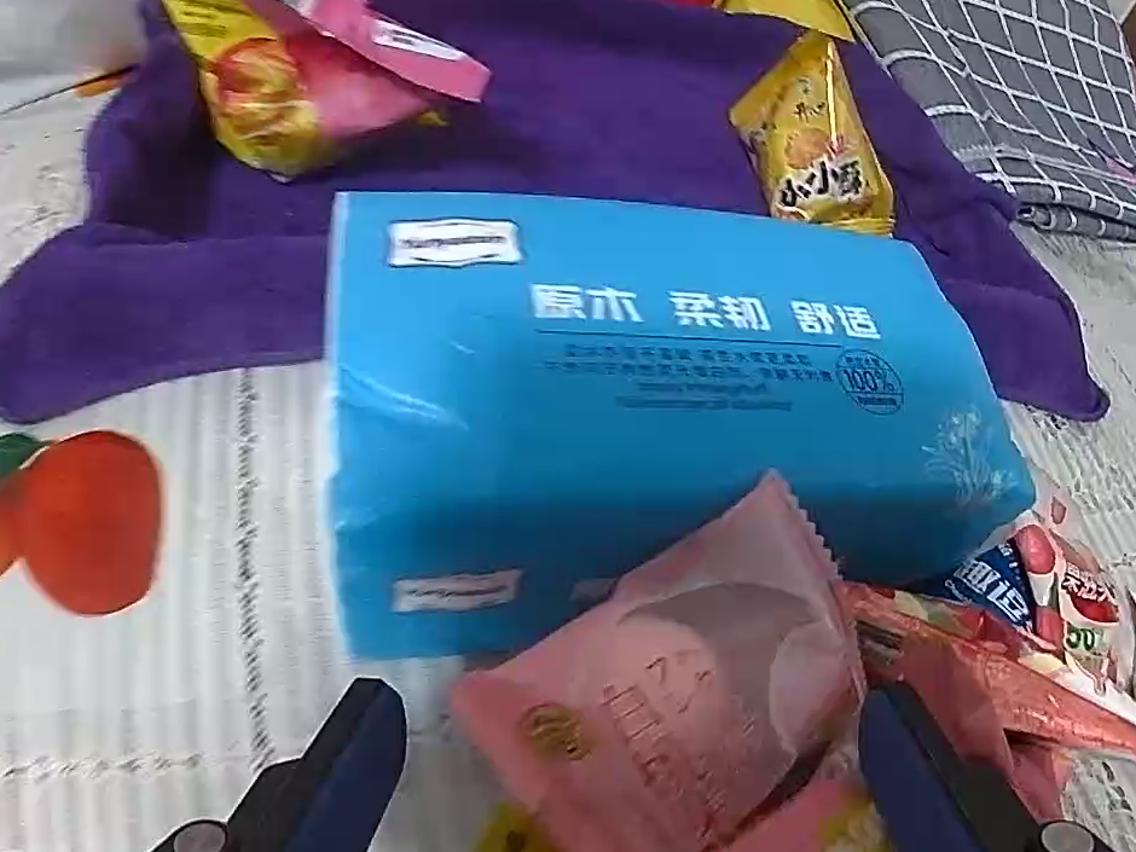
### Reading the photo row by row from the top, which of the blue tissue pack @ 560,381 or the pink snack packet @ 641,729 would you reach first?
the blue tissue pack

### To centre the purple cloth @ 197,260 in the next shot, should the wrist yaw left or right?
left

### If a waterline drawn on the image rose steadily from its bottom edge, which of the pink snack packet @ 641,729 or the blue tissue pack would it reach first?
the pink snack packet

